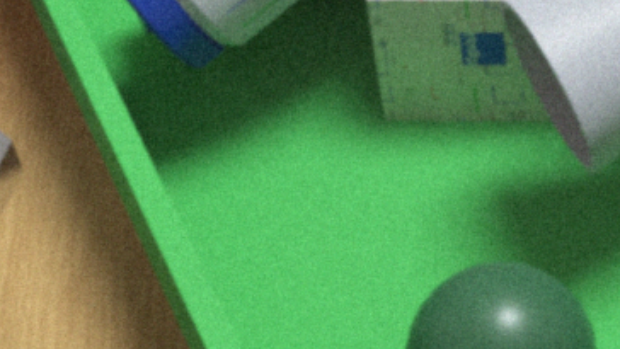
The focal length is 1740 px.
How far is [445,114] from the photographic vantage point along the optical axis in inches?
28.33

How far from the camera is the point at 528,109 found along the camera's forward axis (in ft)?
2.330

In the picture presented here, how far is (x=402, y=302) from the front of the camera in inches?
26.19

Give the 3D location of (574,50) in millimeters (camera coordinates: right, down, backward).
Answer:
(91, -43, -591)

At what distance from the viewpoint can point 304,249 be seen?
0.689 meters

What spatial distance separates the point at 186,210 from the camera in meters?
0.711

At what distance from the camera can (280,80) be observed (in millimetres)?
752

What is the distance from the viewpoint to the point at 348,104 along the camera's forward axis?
2.418 feet

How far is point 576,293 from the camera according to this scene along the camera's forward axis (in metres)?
0.656

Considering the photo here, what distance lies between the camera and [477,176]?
0.701m
